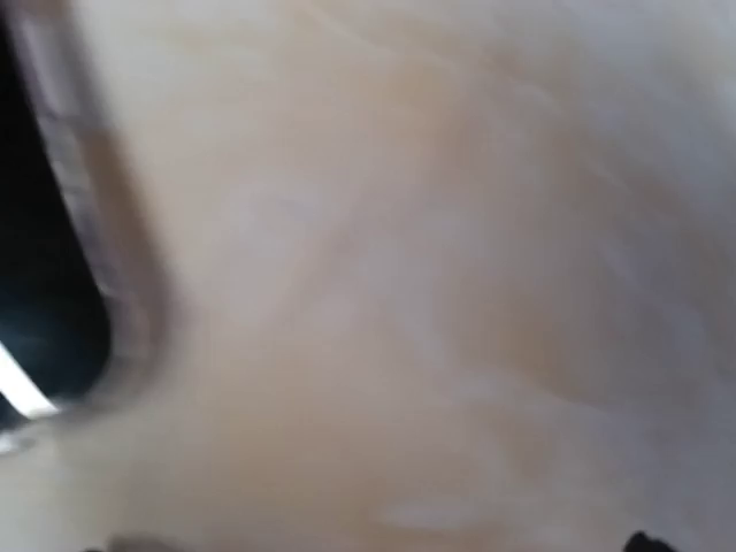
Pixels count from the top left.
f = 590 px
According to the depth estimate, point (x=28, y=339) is 8.9 centimeters from the camera.
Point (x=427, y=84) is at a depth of 10.0 centimeters.
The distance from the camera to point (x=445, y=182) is 10.1 centimeters.
